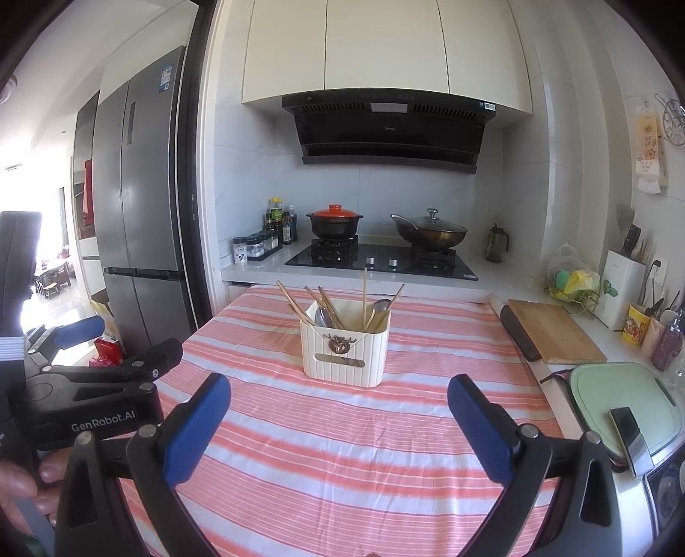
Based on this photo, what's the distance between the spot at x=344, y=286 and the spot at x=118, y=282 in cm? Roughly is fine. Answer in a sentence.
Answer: They're about 133 centimeters apart.
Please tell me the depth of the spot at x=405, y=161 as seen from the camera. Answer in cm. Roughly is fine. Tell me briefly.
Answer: Close to 114 centimeters.
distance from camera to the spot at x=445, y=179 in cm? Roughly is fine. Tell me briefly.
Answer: 121 centimeters, roughly.
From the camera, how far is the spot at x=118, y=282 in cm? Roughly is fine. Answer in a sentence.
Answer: That's 114 centimeters.
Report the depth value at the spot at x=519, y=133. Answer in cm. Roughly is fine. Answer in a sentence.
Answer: The camera is 83 centimeters from the spot at x=519, y=133.
